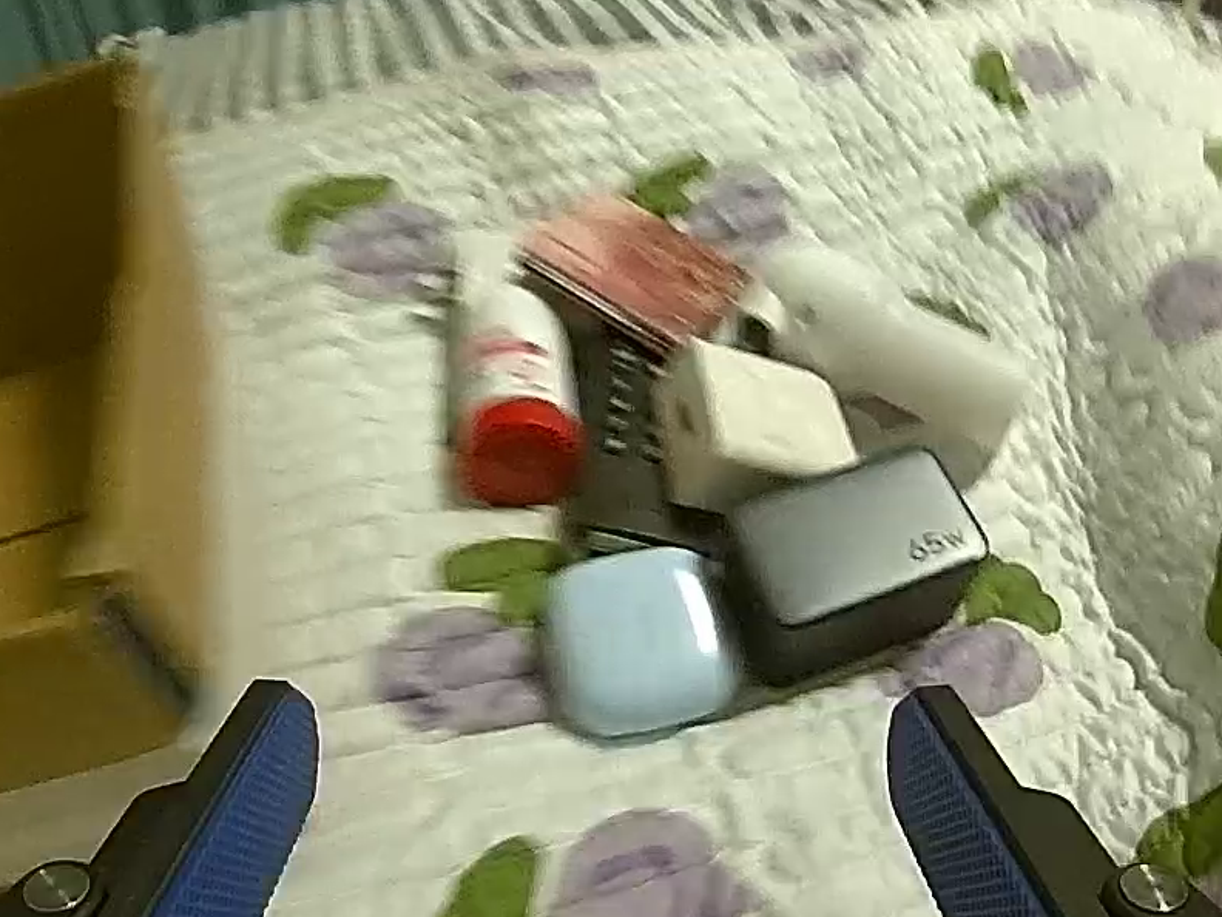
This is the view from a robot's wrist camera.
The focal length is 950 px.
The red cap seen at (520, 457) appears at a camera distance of 28.0 cm.
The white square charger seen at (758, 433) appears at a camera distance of 26.4 cm.
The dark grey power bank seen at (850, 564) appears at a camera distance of 23.7 cm.
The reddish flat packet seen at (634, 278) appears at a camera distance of 32.8 cm.
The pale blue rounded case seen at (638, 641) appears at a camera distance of 24.0 cm.
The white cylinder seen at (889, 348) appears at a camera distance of 29.3 cm.
